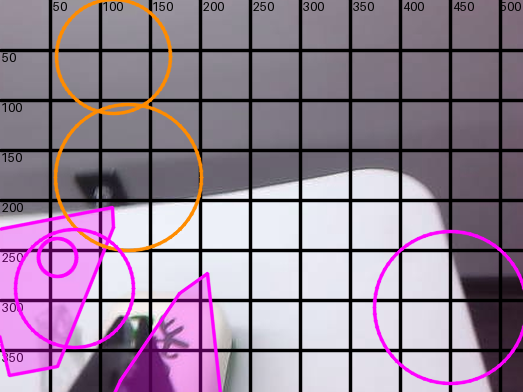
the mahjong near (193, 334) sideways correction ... Right: 1.3 centimetres.
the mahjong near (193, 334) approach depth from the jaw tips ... 15.7 centimetres.
